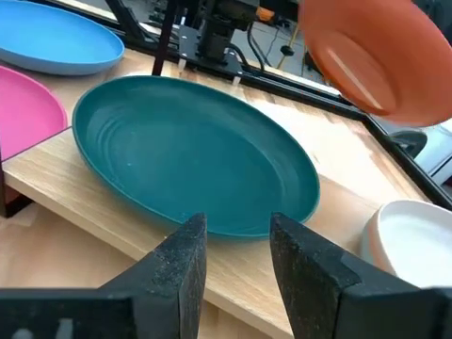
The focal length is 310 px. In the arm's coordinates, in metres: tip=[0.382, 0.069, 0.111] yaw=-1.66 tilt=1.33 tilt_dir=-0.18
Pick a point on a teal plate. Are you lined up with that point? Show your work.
Teal plate: pixel (197, 152)
Where the gripper would land, going straight down: below the image
Error right in the image ≈ 0.000 m
Error up in the image ≈ 0.165 m
Image right, in the arm's axes = (cos(yaw), sin(yaw)) = (cos(-1.66), sin(-1.66)) = (-0.089, -0.996)
Image up, in the arm's axes = (-sin(yaw), cos(yaw)) = (0.996, -0.089)
Move = error right × image right + error up × image up = 0.000 × (-0.089, -0.996) + 0.165 × (0.996, -0.089) = (0.164, -0.015) m
New position = tip + move = (0.382, 0.069) + (0.164, -0.015) = (0.546, 0.054) m
Length of the move = √(0.164² + (-0.015)²) = 0.165 m
Lined up (within 0.02 m)? 0.165 ≥ 0.02, so no
